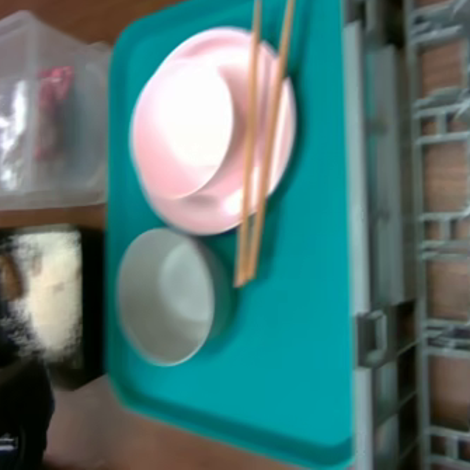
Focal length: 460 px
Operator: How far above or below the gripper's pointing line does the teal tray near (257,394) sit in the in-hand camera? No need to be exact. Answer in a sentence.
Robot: Offset is 24cm down.
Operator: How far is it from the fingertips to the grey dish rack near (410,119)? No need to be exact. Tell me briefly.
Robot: Something like 25cm.
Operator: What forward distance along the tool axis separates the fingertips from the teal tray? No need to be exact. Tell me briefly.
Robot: The teal tray: 23cm.
